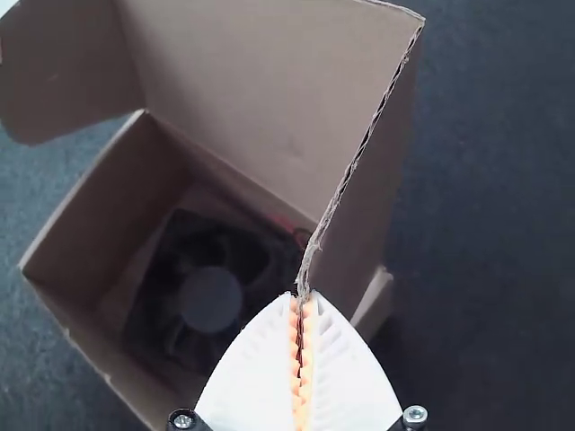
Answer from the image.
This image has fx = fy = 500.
pixel <509, 67> farther than pixel <39, 250> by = 9 cm
measured depth of pixel <101, 314> = 32 cm
distance from pixel <509, 67> to pixel <227, 186> = 25 cm
pixel <227, 186> depth (from camera) = 31 cm
Euclidean pixel <528, 206>–pixel <101, 314> = 31 cm
pixel <521, 137> camera depth = 33 cm
distance camera to pixel <511, 74> = 35 cm
